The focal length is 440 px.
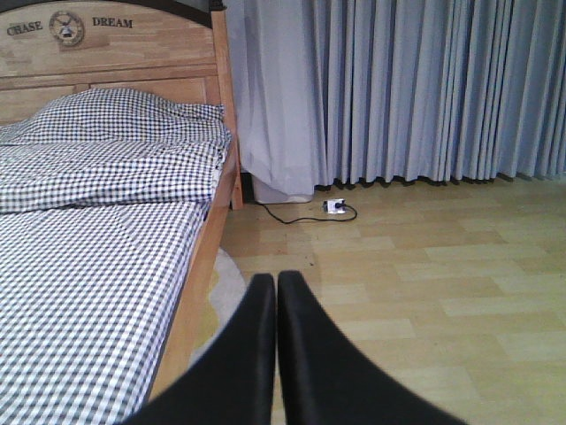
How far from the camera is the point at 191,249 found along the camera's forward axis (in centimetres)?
120.4

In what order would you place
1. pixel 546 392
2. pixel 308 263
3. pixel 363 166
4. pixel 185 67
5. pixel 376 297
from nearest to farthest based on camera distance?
1. pixel 546 392
2. pixel 376 297
3. pixel 308 263
4. pixel 185 67
5. pixel 363 166

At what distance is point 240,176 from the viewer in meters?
2.41

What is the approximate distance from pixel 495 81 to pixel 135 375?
2.34 metres

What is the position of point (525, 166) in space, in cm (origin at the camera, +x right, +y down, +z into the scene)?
(144.6, -15.6, 255.6)

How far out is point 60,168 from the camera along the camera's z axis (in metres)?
1.46

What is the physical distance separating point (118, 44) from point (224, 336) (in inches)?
89.13

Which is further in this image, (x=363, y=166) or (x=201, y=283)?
(x=363, y=166)

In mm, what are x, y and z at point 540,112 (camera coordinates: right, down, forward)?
(1464, -446, 2442)

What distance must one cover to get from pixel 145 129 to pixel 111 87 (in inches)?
14.93

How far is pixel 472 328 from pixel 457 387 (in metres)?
0.26

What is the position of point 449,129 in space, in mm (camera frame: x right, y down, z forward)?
(973, -352, 2455)

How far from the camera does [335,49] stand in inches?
91.13

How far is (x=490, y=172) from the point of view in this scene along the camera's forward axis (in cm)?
253.9

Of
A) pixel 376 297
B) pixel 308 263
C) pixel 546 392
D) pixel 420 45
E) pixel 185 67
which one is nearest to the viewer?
pixel 546 392

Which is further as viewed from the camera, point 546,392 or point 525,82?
point 525,82

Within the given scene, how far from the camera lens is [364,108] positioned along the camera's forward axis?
2441mm

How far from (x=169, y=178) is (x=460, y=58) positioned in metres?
1.74

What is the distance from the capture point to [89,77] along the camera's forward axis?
2156 millimetres

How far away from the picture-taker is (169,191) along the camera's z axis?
135.9 centimetres

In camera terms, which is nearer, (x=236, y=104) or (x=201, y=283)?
(x=201, y=283)

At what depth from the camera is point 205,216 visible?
1.44 meters

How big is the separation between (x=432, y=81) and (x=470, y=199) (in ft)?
2.19
